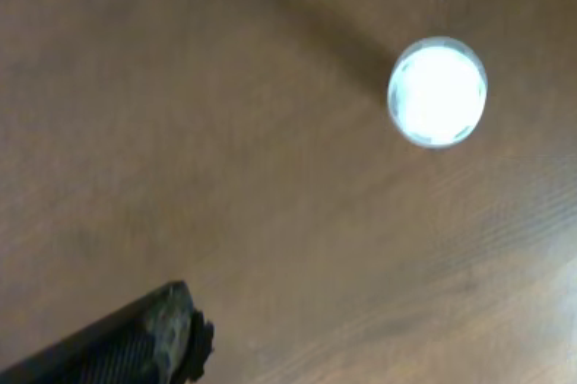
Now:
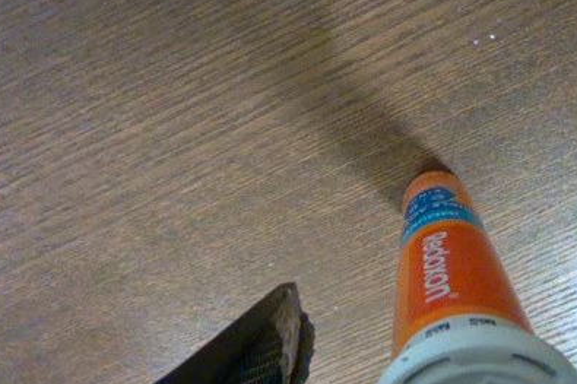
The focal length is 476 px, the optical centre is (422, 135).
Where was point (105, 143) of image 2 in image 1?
[195, 84]
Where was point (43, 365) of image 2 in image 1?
[159, 246]
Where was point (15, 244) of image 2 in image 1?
[137, 160]
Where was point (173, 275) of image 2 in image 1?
[246, 170]
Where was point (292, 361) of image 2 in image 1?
on the gripper
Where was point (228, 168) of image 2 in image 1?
[279, 92]
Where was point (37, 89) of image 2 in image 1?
[148, 52]
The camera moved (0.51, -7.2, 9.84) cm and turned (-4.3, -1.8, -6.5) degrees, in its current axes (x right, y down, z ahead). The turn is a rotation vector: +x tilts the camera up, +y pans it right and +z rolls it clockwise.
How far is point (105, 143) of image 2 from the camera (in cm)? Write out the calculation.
Match in image 1: (195, 84)
Lens distortion: small
Without the rotation = (195, 84) rotated by (4.3, 1.8, 6.5) degrees = (219, 24)
Shift in y = 24 - 143 = -119 px
Pixels from centre = 24 - 135 = -111 px
Depth = (focal length · move down - pixels from centre · move ahead) / shift = (476 · (-7.2) - (-111) · 9.84) / (-119) = (-3427.2 - (-1092.24)) / (-119) = -2334.96 / (-119) = 19.6 cm
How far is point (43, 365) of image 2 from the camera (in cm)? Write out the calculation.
Match in image 1: (159, 246)
Lens distortion: small
Without the rotation = (159, 246) rotated by (4.3, 1.8, 6.5) degrees = (173, 179)
Shift in y = 179 - 365 = -186 px
Pixels from centre = 179 - 135 = 44 px
Depth = (focal length · move down - pixels from centre · move ahead) / shift = (476 · (-7.2) - 44 · 9.84) / (-186) = (-3427.2 - 432.96) / (-186) = -3860.16 / (-186) = 20.8 cm
